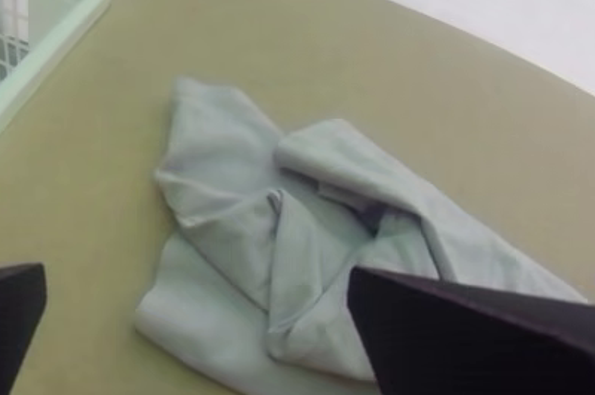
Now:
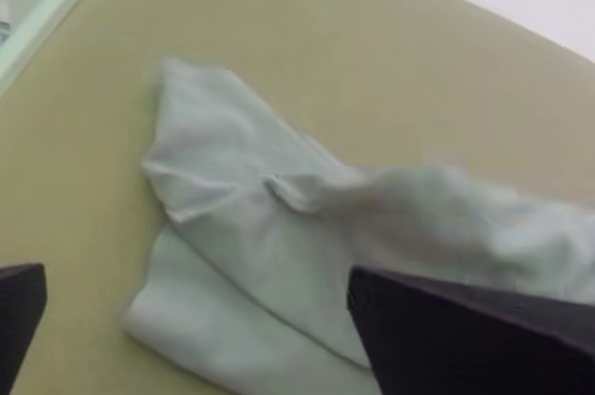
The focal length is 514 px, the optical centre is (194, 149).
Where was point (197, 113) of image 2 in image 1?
[207, 128]
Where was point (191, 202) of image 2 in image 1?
[199, 210]
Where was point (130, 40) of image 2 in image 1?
[145, 59]
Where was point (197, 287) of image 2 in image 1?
[202, 289]
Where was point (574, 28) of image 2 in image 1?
[574, 60]
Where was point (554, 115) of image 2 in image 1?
[549, 141]
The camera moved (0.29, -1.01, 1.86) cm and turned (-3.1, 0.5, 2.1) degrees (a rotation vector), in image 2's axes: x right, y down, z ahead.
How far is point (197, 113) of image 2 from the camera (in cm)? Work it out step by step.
In image 1: (207, 128)
Lens distortion: small
Without the rotation = (207, 128) rotated by (3.1, -0.5, -2.1) degrees = (201, 100)
Parallax in y = 100 - 113 = -13 px
Pixels from centre = 100 - 149 = -49 px
Depth = (focal length * move down - pixels from centre * move ahead) / parallax = (514 * (-1.01) - (-49) * 1.86) / (-13) = (-519.14 - (-91.14)) / (-13) = -428 / (-13) = 32.9 cm
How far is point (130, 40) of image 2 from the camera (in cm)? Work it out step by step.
In image 1: (145, 59)
Lens distortion: small
Without the rotation = (145, 59) rotated by (3.1, -0.5, -2.1) degrees = (136, 32)
Parallax in y = 32 - 40 = -8 px, too small to triangulate
Estimated depth ≈ 38.3 cm
